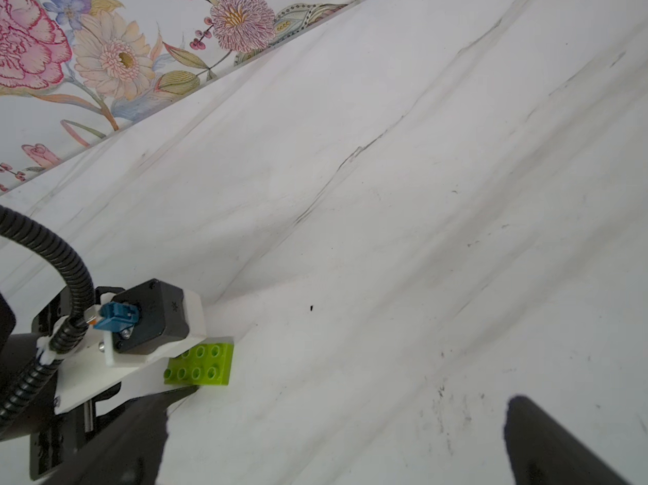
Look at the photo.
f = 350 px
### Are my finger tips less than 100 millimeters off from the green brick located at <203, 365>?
No

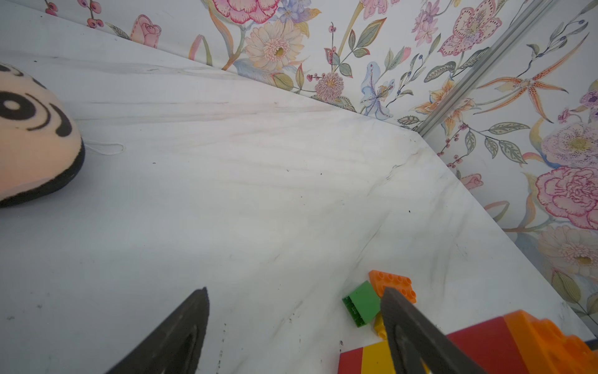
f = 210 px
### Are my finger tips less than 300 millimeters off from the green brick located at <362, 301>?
Yes

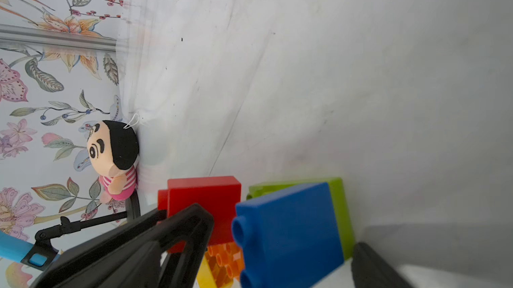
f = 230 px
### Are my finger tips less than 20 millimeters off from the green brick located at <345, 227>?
No

